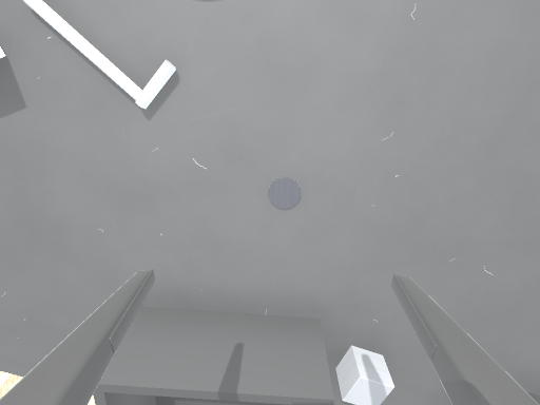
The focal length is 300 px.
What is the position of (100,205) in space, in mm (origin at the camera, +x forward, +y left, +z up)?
(232, 131, -2)

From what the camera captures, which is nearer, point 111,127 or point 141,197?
point 111,127

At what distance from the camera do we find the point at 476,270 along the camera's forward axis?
248 millimetres

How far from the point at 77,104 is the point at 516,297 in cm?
37.6

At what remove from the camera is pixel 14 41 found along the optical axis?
19.0cm

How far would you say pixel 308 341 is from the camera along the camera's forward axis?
0.247m

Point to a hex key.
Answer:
(101, 60)

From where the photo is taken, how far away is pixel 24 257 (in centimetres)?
25.3

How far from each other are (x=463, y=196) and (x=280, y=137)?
5.64 inches

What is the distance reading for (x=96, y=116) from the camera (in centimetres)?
20.7

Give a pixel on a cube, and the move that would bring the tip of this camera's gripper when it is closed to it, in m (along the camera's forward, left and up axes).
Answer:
(364, 378), offset (0.139, -0.078, -0.119)

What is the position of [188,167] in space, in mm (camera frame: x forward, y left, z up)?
(219, 60, 26)

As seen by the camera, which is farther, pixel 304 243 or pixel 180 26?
pixel 304 243

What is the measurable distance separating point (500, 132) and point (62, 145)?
12.02 inches

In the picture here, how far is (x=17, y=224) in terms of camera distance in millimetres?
240

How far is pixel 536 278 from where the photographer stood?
0.250m

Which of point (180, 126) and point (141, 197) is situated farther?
point (141, 197)

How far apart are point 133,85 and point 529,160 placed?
27.5 cm

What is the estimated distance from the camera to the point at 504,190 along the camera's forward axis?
8.68 inches
